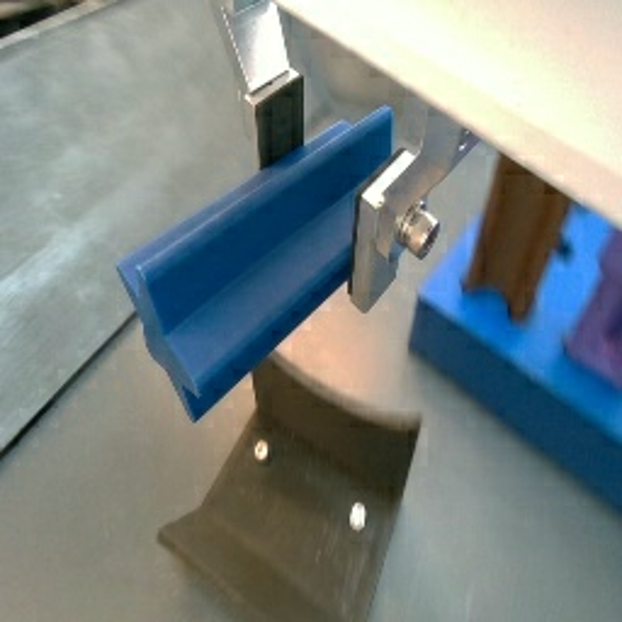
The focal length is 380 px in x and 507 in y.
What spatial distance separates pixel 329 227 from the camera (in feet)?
0.412

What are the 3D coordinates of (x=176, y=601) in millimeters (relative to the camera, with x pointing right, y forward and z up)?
(-79, 233, -135)

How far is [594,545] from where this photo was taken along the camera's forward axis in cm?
24.2

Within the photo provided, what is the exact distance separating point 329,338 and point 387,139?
0.211m

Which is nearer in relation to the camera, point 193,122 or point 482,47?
point 482,47

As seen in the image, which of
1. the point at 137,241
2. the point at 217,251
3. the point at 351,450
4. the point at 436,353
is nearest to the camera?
the point at 217,251

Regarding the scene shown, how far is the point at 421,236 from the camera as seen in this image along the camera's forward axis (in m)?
0.104

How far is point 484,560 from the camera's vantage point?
0.239 m

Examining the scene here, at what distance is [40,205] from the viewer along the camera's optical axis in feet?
1.086

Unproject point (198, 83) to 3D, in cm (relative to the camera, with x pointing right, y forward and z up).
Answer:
(-12.8, 45.5, 20.6)

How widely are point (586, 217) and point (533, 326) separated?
0.134 meters

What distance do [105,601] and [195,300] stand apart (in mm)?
212

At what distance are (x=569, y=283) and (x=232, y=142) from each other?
372mm

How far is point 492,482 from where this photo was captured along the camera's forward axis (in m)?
0.266

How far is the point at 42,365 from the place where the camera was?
310mm

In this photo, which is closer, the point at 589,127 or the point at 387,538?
the point at 589,127

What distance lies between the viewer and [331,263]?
117 millimetres

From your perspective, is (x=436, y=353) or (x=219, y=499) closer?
(x=219, y=499)

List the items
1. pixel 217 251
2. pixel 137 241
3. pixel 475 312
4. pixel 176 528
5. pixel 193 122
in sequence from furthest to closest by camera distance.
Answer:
pixel 193 122 → pixel 137 241 → pixel 475 312 → pixel 176 528 → pixel 217 251

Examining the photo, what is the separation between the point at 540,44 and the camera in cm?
5.6

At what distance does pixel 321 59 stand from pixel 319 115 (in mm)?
69

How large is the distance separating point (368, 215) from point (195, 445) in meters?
0.232

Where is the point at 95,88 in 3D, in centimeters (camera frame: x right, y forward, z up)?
(-21.0, 38.0, 16.9)
